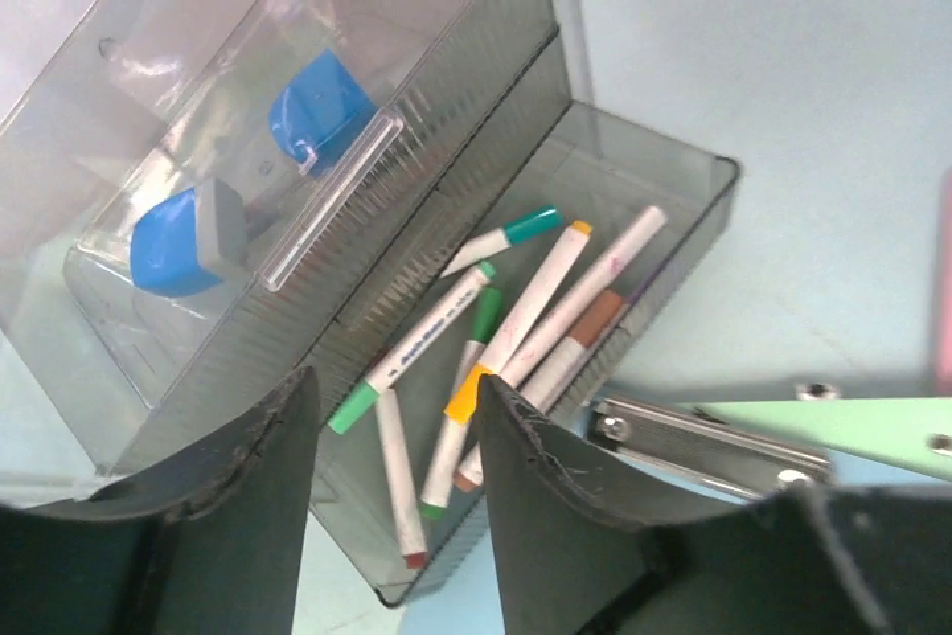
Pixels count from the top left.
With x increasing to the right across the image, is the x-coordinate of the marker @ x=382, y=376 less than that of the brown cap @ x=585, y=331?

Yes.

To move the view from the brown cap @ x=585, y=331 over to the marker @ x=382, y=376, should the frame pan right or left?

Left.

